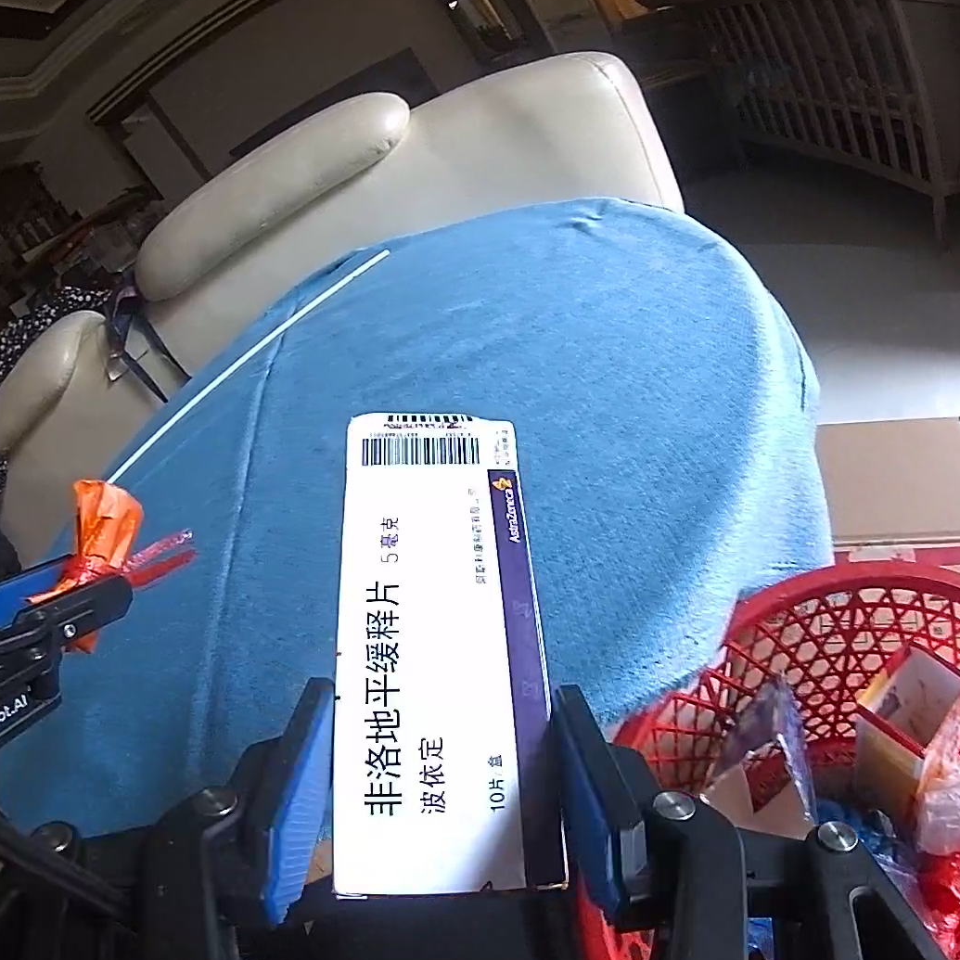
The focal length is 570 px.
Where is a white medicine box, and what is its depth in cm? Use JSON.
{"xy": [438, 651], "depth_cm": 11.8}
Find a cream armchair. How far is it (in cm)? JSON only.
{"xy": [428, 160], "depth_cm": 71.2}
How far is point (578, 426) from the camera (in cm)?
29.1
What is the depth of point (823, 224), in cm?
133.7
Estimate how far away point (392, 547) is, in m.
0.132
